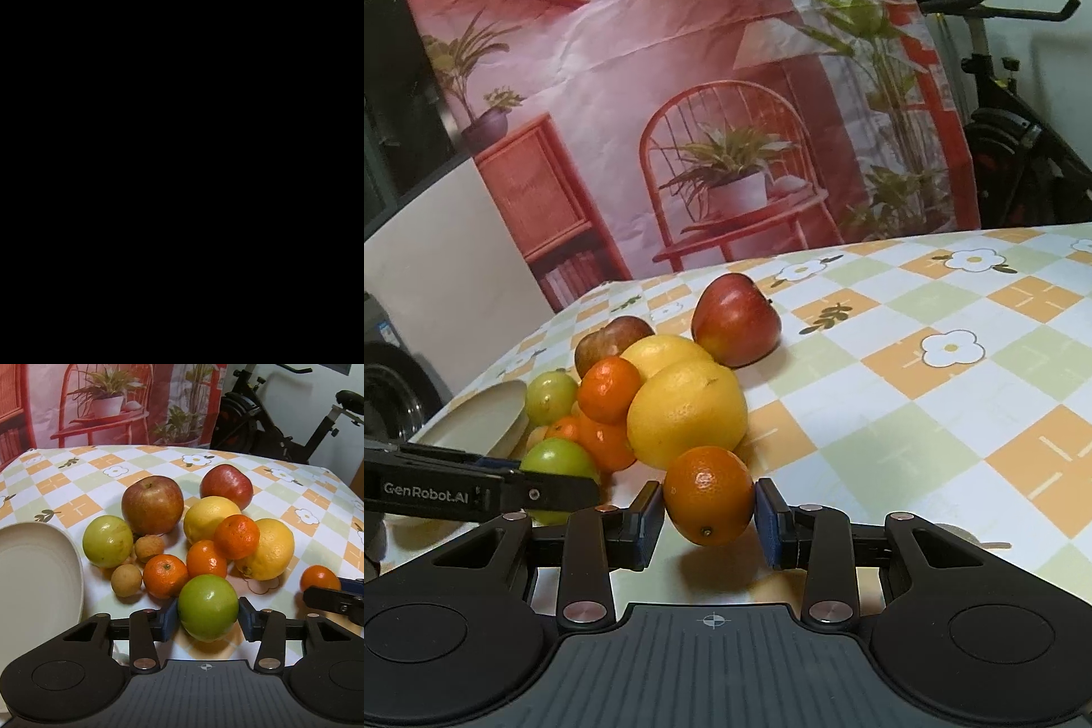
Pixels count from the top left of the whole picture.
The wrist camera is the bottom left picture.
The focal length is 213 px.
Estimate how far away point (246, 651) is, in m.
0.157
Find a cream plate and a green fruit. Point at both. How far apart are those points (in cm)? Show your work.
Cream plate: pixel (26, 575), depth ≈ 15.5 cm
Green fruit: pixel (208, 607), depth ≈ 12.9 cm
Offset in the image plane ≈ 18.2 cm
Depth offset = 15.5 - 12.9 = 2.6 cm
Straight-line distance = √(offset in the image plane² + depth offset²) = √(18.2² + 2.6²) = 18.4 cm
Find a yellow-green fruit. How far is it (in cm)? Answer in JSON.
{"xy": [107, 541], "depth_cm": 16.5}
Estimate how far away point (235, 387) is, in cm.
103.4
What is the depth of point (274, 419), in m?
1.238
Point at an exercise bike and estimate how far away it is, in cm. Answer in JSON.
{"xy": [263, 422], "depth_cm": 106.8}
